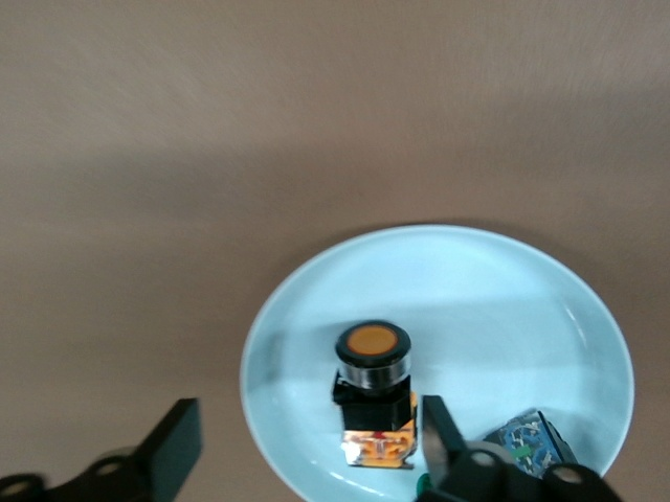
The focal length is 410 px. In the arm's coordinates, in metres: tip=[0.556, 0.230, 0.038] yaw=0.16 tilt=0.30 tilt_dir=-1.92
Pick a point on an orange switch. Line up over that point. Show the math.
Orange switch: at (374, 403)
Spot straight below the gripper: (331, 345)
Gap right in the image ≈ 0.024 m
Gap up in the image ≈ -0.011 m
Image right, in the arm's axes = (cos(yaw), sin(yaw)) = (cos(0.16), sin(0.16)) = (0.987, 0.159)
Image up, in the arm's axes = (-sin(yaw), cos(yaw)) = (-0.159, 0.987)
Move = gap right × image right + gap up × image up = 0.024 × (0.987, 0.159) + (-0.011) × (-0.159, 0.987) = (0.025, -0.007) m
Target = tip + move = (0.556, 0.230) + (0.025, -0.007) = (0.581, 0.223) m
Distance to move = √(0.025² + (-0.007)²) = 0.026 m
Lined up already (within 0.02 m)? 0.026 ≥ 0.02, so no
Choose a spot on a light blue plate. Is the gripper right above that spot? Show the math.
Light blue plate: at (470, 304)
Spot straight below the gripper: (331, 345)
Gap right in the image ≈ 0.067 m
Gap up in the image ≈ 0.026 m
Image right, in the arm's axes = (cos(yaw), sin(yaw)) = (cos(0.16), sin(0.16)) = (0.987, 0.159)
Image up, in the arm's axes = (-sin(yaw), cos(yaw)) = (-0.159, 0.987)
Move = gap right × image right + gap up × image up = 0.067 × (0.987, 0.159) + 0.026 × (-0.159, 0.987) = (0.062, 0.036) m
Target = tip + move = (0.556, 0.230) + (0.062, 0.036) = (0.618, 0.266) m
Distance to move = √(0.062² + 0.036²) = 0.072 m
Lined up (within 0.02 m)? 0.072 ≥ 0.02, so no
